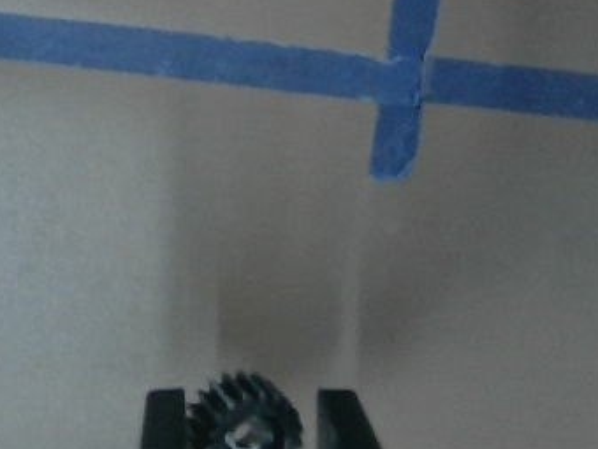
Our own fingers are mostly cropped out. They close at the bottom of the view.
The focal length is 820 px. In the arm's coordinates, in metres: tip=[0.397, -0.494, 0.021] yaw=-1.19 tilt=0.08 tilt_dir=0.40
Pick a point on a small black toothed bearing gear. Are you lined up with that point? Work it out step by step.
Small black toothed bearing gear: pixel (243, 437)
Where the gripper would land: (248, 428)
Gap right in the image: about -0.001 m
Gap up in the image: about -0.003 m
Image right, in the arm's axes = (cos(yaw), sin(yaw)) = (cos(-1.19), sin(-1.19)) = (0.372, -0.928)
Image up, in the arm's axes = (-sin(yaw), cos(yaw)) = (0.928, 0.372)
Move = gap right * image right + gap up * image up = -0.001 * (0.372, -0.928) + (-0.003) * (0.928, 0.372) = (-0.003, 0.000) m
New position = tip + move = (0.397, -0.494) + (-0.003, 0.000) = (0.394, -0.494) m
Length of the move = sqrt((-0.003)^2 + 0.000^2) = 0.003 m
Lined up (within 0.02 m)? 0.003 < 0.02, so yes
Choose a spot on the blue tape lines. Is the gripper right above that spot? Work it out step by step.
Blue tape lines: pixel (407, 76)
Where the gripper would land: (248, 428)
Gap right in the image: about 0.036 m
Gap up in the image: about 0.072 m
Image right, in the arm's axes = (cos(yaw), sin(yaw)) = (cos(-1.19), sin(-1.19)) = (0.372, -0.928)
Image up, in the arm's axes = (-sin(yaw), cos(yaw)) = (0.928, 0.372)
Move = gap right * image right + gap up * image up = 0.036 * (0.372, -0.928) + 0.072 * (0.928, 0.372) = (0.080, -0.007) m
New position = tip + move = (0.397, -0.494) + (0.080, -0.007) = (0.477, -0.501) m
Length of the move = sqrt(0.080^2 + (-0.007)^2) = 0.080 m
Lined up (within 0.02 m)? 0.080 >= 0.02, so no
